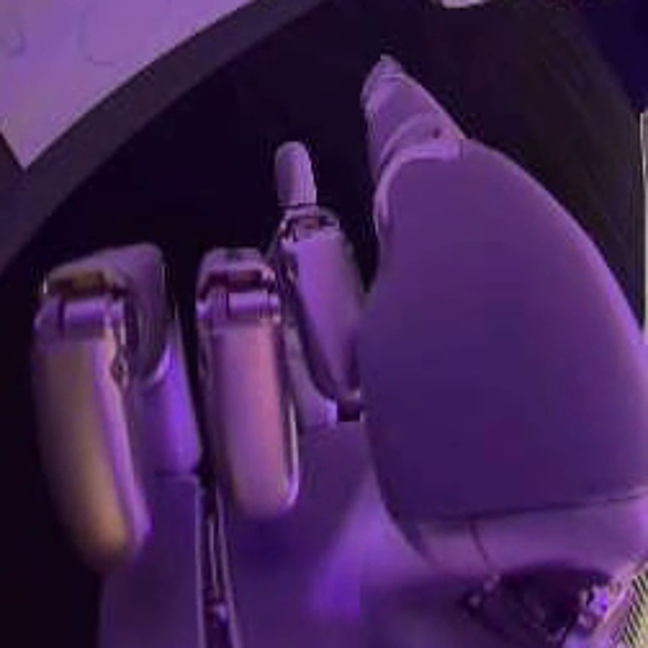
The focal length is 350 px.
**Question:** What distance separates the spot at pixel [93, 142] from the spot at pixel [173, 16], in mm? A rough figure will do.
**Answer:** About 110 millimeters

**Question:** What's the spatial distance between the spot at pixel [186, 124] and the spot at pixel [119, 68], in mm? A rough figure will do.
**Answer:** About 126 millimeters

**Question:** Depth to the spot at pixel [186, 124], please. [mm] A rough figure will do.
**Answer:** About 313 millimeters

